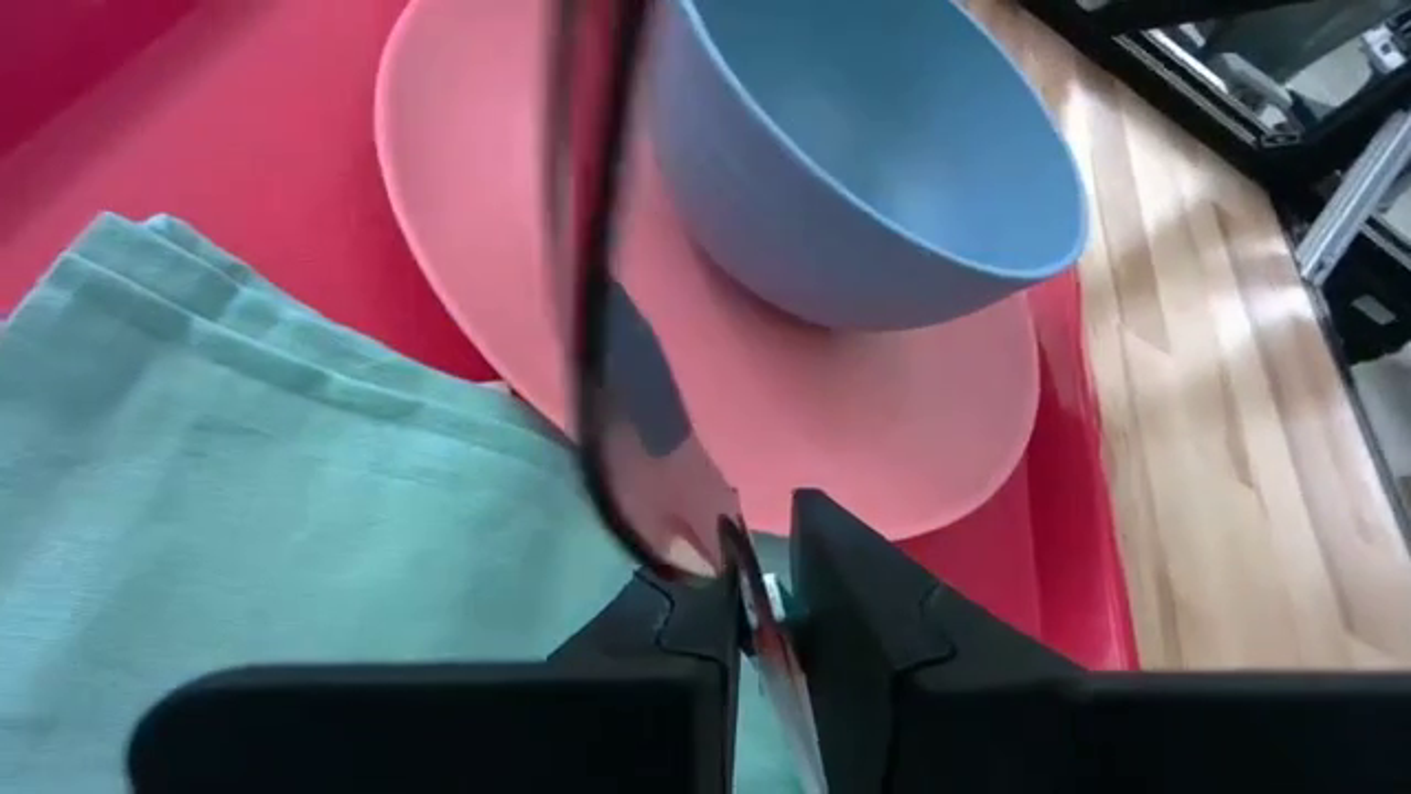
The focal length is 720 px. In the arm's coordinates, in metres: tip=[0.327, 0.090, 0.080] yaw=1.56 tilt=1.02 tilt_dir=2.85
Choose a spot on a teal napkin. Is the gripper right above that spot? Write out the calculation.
Teal napkin: at (287, 499)
Going straight down, the gripper lands at: (625, 649)
Gap right in the image: about -0.076 m
Gap up in the image: about 0.019 m
Image right, in the arm's axes = (cos(yaw), sin(yaw)) = (cos(1.56), sin(1.56)) = (0.011, 1.000)
Image up, in the arm's axes = (-sin(yaw), cos(yaw)) = (-1.000, 0.011)
Move = gap right * image right + gap up * image up = -0.076 * (0.011, 1.000) + 0.019 * (-1.000, 0.011) = (-0.020, -0.076) m
New position = tip + move = (0.327, 0.090) + (-0.020, -0.076) = (0.307, 0.014) m
Distance to move = sqrt((-0.020)^2 + (-0.076)^2) = 0.079 m
Lined up (within 0.02 m)? 0.079 >= 0.02, so no
